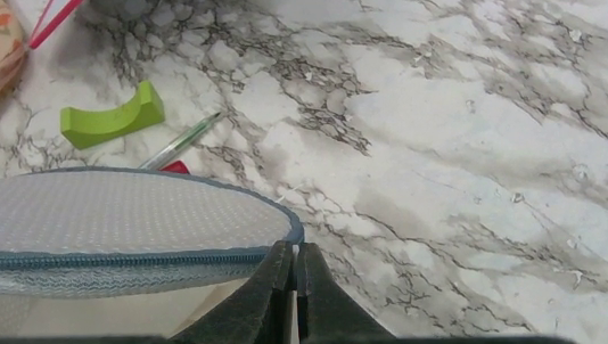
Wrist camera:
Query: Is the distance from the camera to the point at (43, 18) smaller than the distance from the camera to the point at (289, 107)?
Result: No
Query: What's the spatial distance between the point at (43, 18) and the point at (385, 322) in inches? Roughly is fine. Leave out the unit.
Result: 15
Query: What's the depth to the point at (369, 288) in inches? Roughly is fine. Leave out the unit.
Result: 12
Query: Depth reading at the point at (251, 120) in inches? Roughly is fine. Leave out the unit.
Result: 15
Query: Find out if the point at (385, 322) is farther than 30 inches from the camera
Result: No
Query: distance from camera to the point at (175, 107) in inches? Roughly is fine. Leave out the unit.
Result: 16
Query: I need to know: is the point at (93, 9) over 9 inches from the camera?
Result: Yes
